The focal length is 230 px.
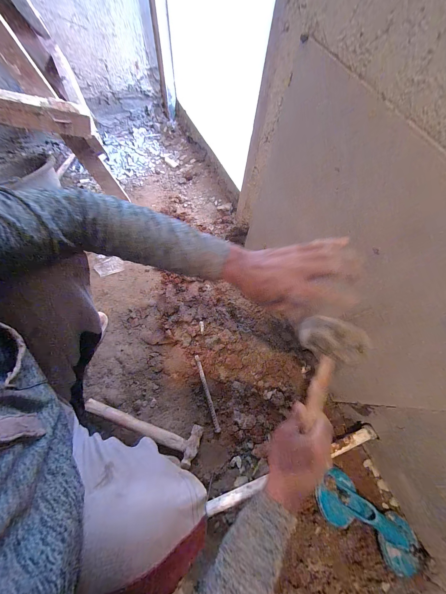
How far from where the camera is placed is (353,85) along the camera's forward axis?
320 millimetres

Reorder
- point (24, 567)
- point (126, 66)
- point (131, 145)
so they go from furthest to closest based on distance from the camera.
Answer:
point (131, 145) > point (126, 66) > point (24, 567)

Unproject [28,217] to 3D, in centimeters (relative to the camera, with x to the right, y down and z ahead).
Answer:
(-21.3, -8.8, 24.8)

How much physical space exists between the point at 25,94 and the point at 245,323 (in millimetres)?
774

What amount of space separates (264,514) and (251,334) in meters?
0.444

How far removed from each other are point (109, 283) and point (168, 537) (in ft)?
2.261

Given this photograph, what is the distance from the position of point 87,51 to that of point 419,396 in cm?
148.4

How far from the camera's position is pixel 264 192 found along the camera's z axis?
659 mm

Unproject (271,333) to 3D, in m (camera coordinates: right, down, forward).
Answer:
(0.157, 0.117, 0.731)

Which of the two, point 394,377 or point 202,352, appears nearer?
point 394,377

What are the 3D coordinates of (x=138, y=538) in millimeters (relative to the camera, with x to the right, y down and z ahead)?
(-87, 250, 233)

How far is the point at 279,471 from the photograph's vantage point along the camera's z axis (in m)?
0.326

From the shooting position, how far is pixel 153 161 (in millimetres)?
1052

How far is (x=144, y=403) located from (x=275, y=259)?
0.592 m

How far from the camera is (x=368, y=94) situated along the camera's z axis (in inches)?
12.24

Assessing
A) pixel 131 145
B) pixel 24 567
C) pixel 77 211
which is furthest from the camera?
pixel 131 145

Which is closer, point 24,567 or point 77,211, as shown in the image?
point 24,567

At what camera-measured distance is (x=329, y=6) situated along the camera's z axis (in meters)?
0.325

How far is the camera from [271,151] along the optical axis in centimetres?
55.0

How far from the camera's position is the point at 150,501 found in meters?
0.254

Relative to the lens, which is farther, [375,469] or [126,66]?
[126,66]

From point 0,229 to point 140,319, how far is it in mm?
522

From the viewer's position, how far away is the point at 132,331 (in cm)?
71.4
